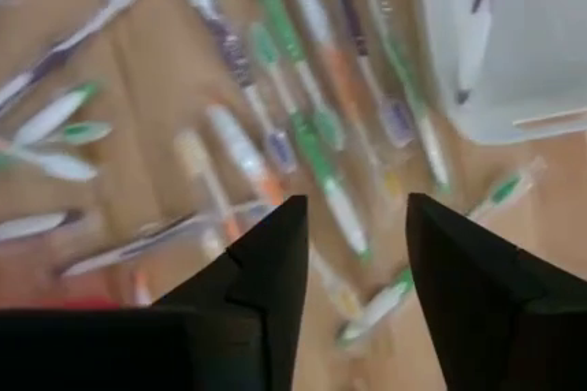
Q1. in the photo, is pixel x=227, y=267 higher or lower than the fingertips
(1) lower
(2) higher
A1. 1

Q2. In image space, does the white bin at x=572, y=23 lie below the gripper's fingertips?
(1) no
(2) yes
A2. 1

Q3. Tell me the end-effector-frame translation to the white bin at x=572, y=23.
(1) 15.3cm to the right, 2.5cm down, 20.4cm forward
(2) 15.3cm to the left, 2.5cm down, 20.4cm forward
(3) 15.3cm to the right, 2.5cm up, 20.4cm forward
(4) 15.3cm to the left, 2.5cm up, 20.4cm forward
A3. 3

